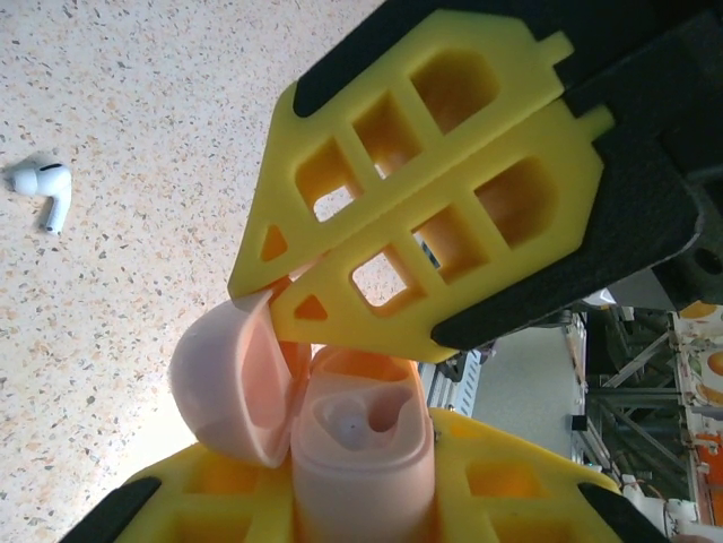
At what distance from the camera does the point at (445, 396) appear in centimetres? 45.8 cm
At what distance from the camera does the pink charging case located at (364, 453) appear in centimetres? 6.1 cm
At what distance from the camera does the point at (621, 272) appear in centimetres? 5.9 cm
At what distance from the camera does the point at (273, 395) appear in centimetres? 7.0 cm
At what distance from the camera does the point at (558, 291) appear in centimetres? 6.2 cm
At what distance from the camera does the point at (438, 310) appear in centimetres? 6.8 cm
